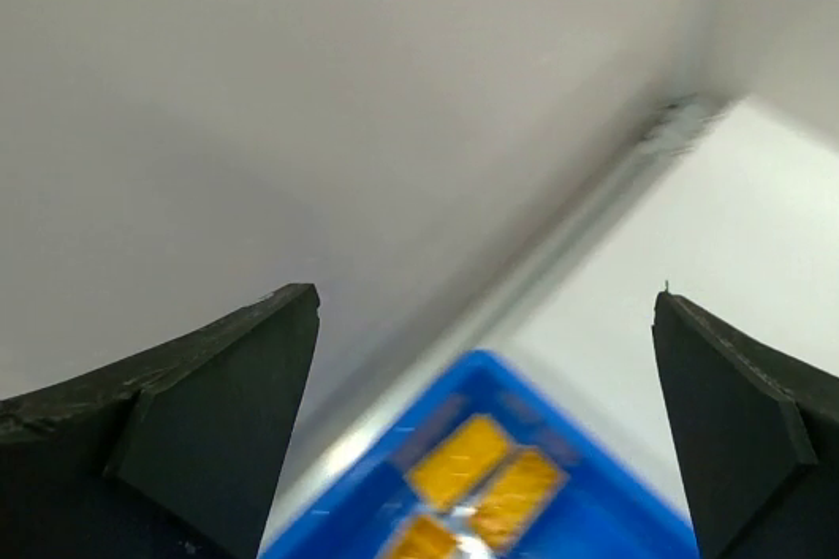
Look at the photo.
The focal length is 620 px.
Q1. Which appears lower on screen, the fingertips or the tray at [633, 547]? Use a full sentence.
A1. The tray at [633, 547] is lower in the image.

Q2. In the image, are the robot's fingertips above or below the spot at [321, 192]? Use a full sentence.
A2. The robot's fingertips appear below the spot at [321, 192] in the image.

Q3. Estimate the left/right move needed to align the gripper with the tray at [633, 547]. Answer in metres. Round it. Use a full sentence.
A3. With respect to the gripper tips, the lateral displacement of the tray at [633, 547] is 0.09 m to the right.

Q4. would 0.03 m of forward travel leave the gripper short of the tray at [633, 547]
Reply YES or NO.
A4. NO.

